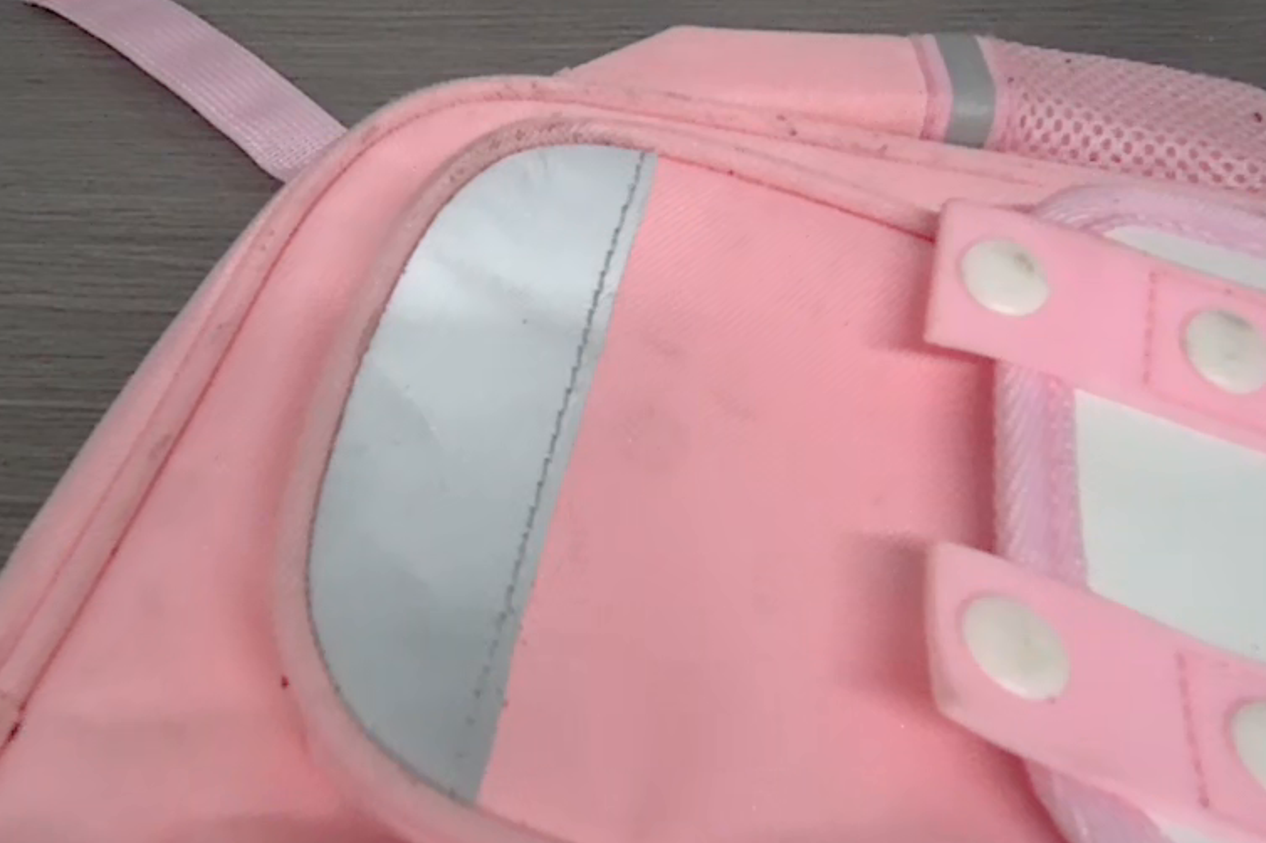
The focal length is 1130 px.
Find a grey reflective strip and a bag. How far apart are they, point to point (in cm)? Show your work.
Grey reflective strip: at (469, 393), depth ~ 18.1 cm
Bag: at (838, 526), depth ~ 16.2 cm
Offset in the image plane ~ 5.6 cm
Depth offset = 18.1 - 16.2 = 1.9 cm
Straight-line distance = sqrt(offset in the image plane**2 + depth offset**2) = sqrt(5.6**2 + 1.9**2) = 5.9 cm
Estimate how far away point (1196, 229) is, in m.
0.192
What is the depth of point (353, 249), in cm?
21.2
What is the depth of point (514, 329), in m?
0.190
